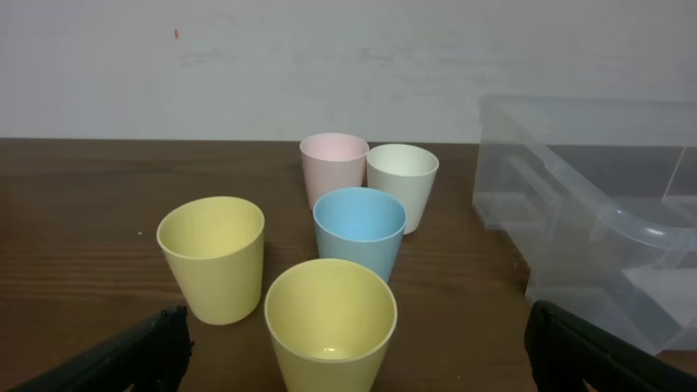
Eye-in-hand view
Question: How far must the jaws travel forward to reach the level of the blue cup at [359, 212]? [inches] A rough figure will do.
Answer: about 8 inches

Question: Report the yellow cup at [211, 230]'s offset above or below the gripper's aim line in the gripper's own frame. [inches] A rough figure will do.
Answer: 3 inches down

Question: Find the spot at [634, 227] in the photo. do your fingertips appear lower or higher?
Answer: lower

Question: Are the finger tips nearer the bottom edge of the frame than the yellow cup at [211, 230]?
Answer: yes

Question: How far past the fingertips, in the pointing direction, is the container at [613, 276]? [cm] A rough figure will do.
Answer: about 12 centimeters

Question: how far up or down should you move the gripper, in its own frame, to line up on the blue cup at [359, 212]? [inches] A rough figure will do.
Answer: 3 inches down

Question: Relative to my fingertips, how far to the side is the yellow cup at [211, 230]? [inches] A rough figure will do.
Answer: 5 inches to the left

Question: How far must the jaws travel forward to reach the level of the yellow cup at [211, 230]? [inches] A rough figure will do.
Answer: about 7 inches

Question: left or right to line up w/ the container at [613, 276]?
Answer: right

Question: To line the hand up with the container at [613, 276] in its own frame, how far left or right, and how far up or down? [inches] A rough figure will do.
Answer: 7 inches to the right, 3 inches down

